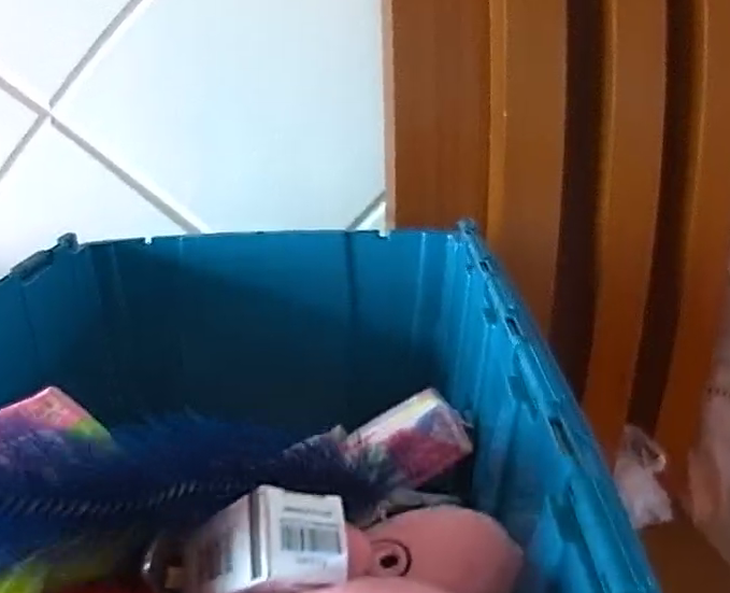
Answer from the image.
Query: Please compare the surface at (617, 379) and the surface at (433, 326) and say which is nearer to the camera.
Result: The surface at (433, 326), by the look of it.
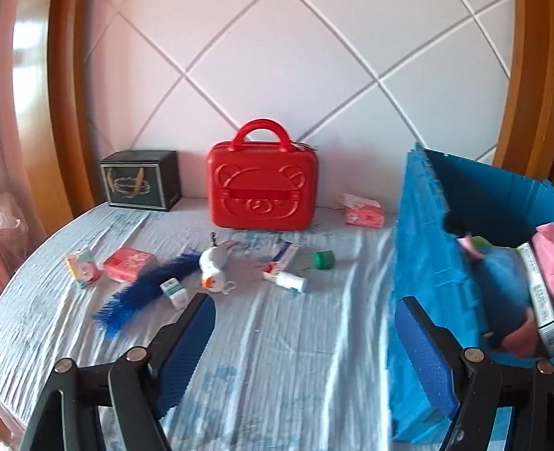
Query: Please compare the surface at (468, 303) and the surface at (290, 432) and say which is nearer to the camera.
Result: The surface at (468, 303), by the look of it.
